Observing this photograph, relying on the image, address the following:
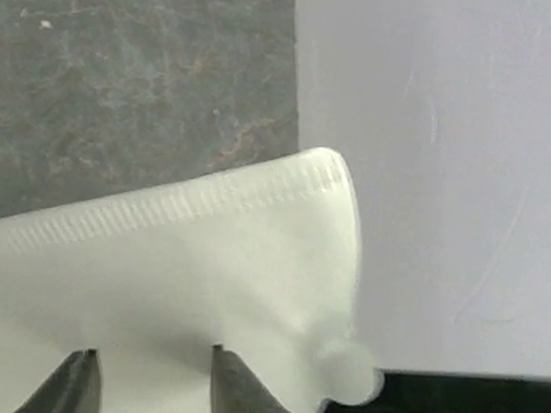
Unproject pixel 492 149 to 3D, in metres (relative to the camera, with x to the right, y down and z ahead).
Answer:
(0.265, -0.068, 0.930)

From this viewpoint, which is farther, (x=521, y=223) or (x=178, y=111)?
(x=521, y=223)

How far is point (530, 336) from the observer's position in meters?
0.900

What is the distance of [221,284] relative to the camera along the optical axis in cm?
13.9

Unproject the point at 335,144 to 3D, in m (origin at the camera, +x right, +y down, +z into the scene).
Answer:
(0.079, -0.084, 1.010)

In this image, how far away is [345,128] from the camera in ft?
3.297

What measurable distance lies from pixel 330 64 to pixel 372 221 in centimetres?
22.9

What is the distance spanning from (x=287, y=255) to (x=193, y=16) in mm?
627

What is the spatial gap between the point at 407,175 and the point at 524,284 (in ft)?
0.656

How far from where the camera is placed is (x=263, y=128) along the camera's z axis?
0.870 metres

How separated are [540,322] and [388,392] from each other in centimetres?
74.3

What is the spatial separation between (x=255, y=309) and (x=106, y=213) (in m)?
0.036

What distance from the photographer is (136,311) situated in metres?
0.143

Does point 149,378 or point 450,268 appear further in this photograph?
point 450,268

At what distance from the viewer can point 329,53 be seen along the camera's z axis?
1019mm

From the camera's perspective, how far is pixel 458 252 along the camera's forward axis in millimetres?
939

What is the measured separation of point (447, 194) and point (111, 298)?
33.19 inches

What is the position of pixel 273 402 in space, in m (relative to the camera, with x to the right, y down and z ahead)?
(-0.001, 0.031, 0.107)

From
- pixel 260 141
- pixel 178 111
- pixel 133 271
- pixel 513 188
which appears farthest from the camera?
pixel 513 188

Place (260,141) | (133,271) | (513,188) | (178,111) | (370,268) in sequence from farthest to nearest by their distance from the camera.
(370,268) → (513,188) → (260,141) → (178,111) → (133,271)

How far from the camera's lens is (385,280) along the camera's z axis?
973 mm

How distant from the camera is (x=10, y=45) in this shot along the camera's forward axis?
0.479m

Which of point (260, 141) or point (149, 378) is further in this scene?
point (260, 141)
